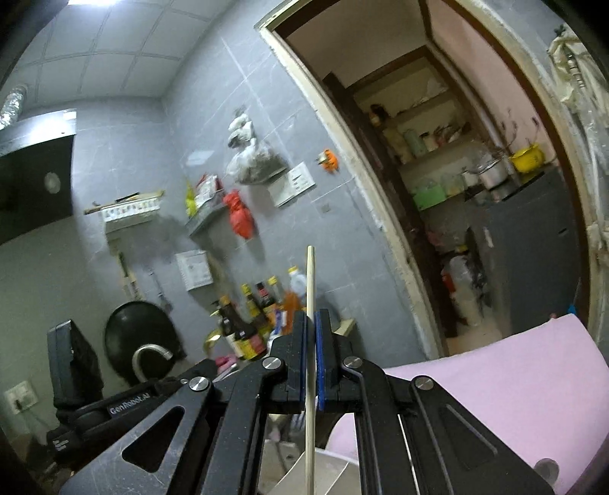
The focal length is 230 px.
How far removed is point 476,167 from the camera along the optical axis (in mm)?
1401

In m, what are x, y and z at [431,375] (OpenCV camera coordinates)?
(0.224, 0.212, 0.336)

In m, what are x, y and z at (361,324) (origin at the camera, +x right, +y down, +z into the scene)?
(0.194, 0.239, 0.788)

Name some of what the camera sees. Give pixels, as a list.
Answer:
- pale wooden chopstick (310, 278)

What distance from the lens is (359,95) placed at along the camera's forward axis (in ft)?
5.399

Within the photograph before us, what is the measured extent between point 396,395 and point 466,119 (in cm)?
209.2

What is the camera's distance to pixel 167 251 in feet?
2.900

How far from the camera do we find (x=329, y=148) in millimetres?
664

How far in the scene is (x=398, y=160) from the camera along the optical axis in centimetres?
165.7

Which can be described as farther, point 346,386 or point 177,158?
point 177,158

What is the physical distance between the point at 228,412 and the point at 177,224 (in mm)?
1088

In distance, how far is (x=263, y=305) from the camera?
918 mm

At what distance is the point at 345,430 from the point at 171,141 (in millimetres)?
1447

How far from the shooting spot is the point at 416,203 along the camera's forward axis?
1.586 m

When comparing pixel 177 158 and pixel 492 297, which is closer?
pixel 177 158

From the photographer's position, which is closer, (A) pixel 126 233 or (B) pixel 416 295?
(B) pixel 416 295

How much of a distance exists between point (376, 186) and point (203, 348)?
0.897 metres

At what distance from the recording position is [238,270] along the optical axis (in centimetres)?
102.5
